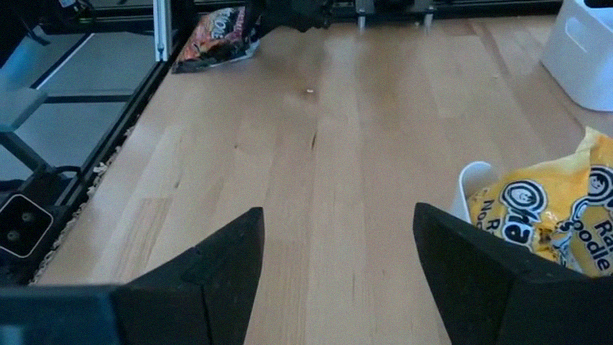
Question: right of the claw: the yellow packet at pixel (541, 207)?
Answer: Yes.

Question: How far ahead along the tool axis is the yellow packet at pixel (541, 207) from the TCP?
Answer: Approx. 52 millimetres.

